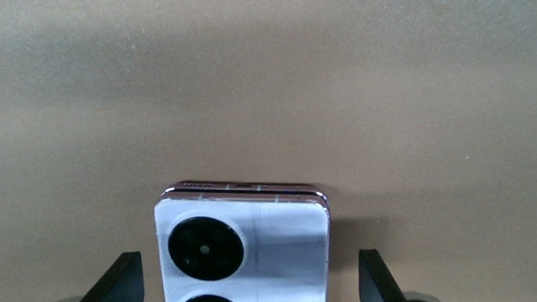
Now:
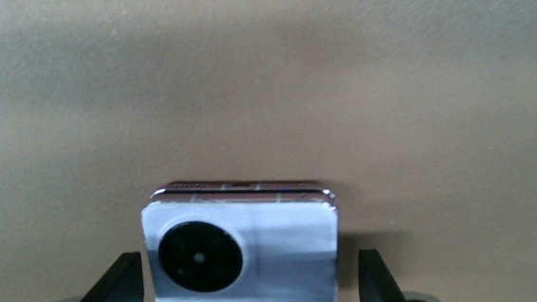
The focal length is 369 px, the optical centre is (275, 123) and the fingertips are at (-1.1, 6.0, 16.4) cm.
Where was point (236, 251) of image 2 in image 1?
[238, 245]
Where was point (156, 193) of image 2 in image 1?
[166, 191]
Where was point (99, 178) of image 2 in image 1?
[115, 176]
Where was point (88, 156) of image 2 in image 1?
[106, 156]
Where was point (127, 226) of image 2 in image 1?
[140, 220]
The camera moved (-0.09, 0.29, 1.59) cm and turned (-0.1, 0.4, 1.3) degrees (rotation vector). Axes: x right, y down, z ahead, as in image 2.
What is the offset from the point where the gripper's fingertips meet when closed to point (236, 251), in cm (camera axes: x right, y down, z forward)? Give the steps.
Same point in image 1: (238, 245)
Lens distortion: small
With the camera's turn undone = (238, 245) rotated by (0.1, -0.4, -1.3) degrees = (238, 245)
Parallax in y = 245 - 251 = -6 px, too small to triangulate
Depth ≈ 13.5 cm
Right of the camera = (x - centre x) · depth / focal length = (236 - 275) · 13.5 / 369 = -1.4 cm
Down from the camera = (y - centre y) · depth / focal length = (251 - 123) · 13.5 / 369 = 4.7 cm
From the fingertips = (right, down, depth) - fingertips = (-1.4, 4.7, 13.5) - (-1.1, 6.0, 16.4) = (-0.3, -1.3, -2.9) cm
If I closed now, would that point be between the fingertips? maybe
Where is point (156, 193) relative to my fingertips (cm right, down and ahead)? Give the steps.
Same point in image 1: (166, 191)
Lens distortion: small
With the camera's turn undone = (166, 191) rotated by (0.1, -0.4, -1.3) degrees = (165, 193)
Parallax in x = 165 - 156 = 9 px, too small to triangulate
Depth ≈ 14.5 cm
Right of the camera = (x - centre x) · depth / focal length = (156 - 275) · 14.5 / 369 = -4.7 cm
Down from the camera = (y - centre y) · depth / focal length = (193 - 123) · 14.5 / 369 = 2.8 cm
From the fingertips = (right, down, depth) - fingertips = (-4.7, 2.8, 14.5) - (-1.1, 6.0, 16.4) = (-3.6, -3.2, -1.9) cm
If I closed now, would that point be between the fingertips? no
